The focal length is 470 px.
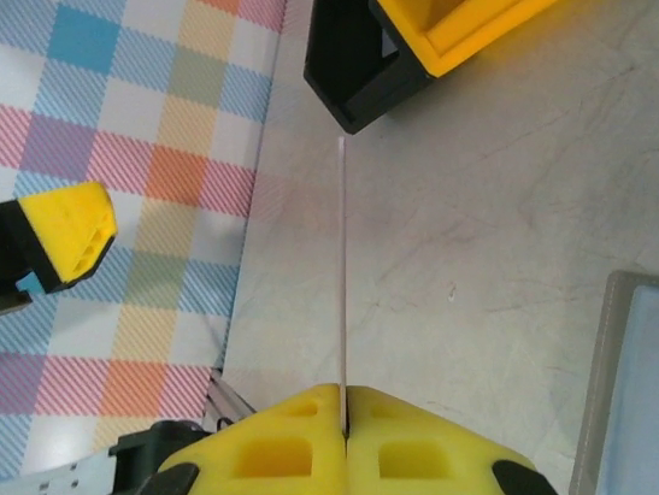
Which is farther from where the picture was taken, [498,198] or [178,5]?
[178,5]

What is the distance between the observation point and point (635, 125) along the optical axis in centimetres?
21.5

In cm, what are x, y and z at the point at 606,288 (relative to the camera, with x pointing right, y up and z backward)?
(12.7, -1.9, -21.4)

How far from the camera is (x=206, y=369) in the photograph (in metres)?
0.810

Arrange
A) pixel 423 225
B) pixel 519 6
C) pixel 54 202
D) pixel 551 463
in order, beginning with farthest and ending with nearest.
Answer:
pixel 423 225 → pixel 54 202 → pixel 519 6 → pixel 551 463

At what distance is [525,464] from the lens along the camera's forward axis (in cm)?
6.4

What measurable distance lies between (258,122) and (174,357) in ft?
1.410

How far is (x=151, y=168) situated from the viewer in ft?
2.525

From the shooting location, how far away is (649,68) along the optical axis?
213 mm

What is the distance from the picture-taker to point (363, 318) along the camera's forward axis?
0.404 metres

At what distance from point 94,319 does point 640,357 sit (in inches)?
28.88

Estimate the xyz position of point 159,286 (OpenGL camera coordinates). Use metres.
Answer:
(-0.277, -0.062, -0.776)

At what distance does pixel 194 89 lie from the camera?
0.798 metres

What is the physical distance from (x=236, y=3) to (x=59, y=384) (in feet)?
2.275

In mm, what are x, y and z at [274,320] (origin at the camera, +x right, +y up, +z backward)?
(-69, -91, -593)

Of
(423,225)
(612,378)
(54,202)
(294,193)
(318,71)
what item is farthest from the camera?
(294,193)

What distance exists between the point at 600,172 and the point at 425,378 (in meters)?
0.168

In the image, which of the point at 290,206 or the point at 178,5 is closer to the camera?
the point at 290,206

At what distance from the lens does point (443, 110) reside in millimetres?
351

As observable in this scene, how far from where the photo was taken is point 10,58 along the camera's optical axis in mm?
684

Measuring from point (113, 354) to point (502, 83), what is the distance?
2.262 ft

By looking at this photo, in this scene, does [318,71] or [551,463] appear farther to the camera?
[318,71]
